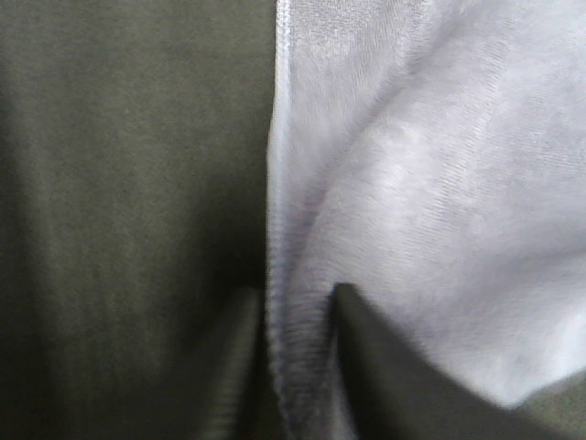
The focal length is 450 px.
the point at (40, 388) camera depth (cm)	14.4
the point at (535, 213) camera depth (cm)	16.6
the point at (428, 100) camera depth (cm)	17.6
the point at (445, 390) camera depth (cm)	7.1
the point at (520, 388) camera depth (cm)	14.2
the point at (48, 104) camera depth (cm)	16.9
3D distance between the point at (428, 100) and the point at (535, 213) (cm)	5.7
